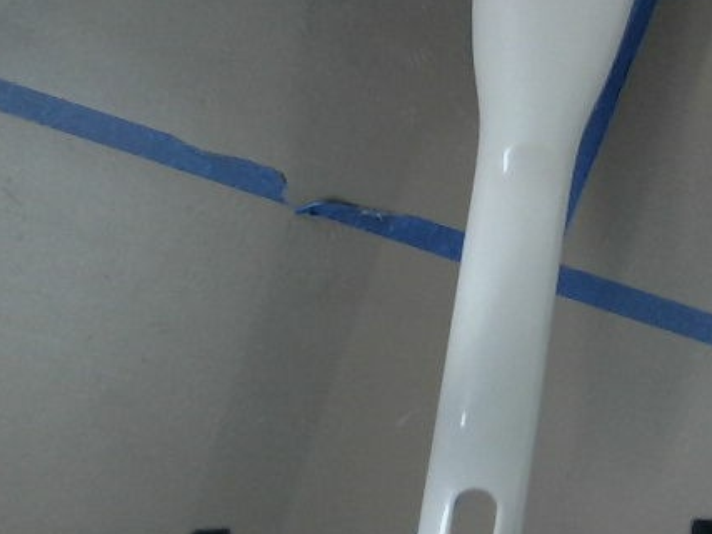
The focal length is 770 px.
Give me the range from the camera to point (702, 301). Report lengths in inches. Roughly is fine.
~9in
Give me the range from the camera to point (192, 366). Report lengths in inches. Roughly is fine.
~11in
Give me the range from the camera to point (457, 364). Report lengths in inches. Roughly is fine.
~7in
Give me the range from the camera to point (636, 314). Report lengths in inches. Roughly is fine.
~10in
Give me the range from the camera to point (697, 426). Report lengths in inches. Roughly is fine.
~10in
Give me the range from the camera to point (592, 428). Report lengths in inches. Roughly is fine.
~10in
